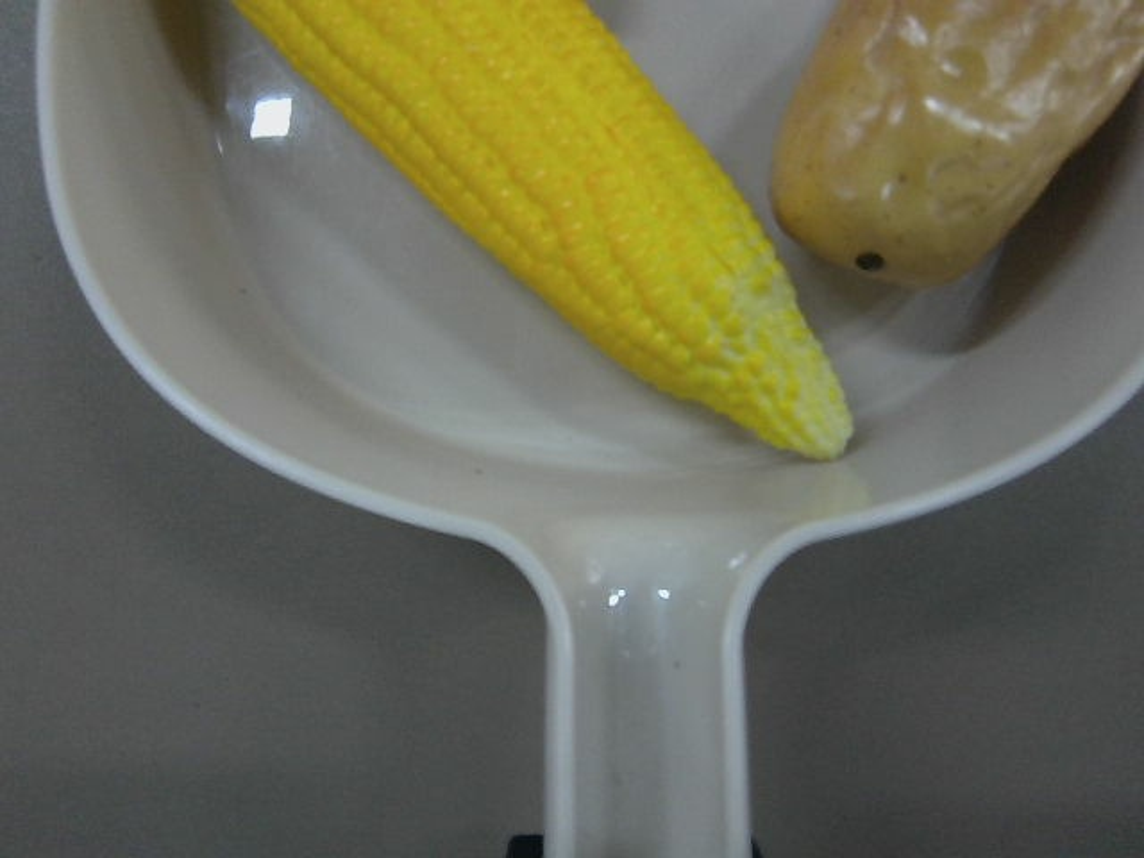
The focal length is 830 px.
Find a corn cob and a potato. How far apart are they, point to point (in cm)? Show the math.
Corn cob: pixel (510, 106), depth ≈ 15.9 cm
Potato: pixel (935, 111), depth ≈ 14.9 cm
Offset in the image plane ≈ 7.7 cm
Depth offset = 15.9 − 14.9 = 1.0 cm
Straight-line distance = √(offset in the image plane² + depth offset²) = √(7.7² + 1.0²) = 7.8 cm
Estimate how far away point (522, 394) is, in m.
0.20
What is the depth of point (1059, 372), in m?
0.16
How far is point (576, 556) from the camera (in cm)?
14.8
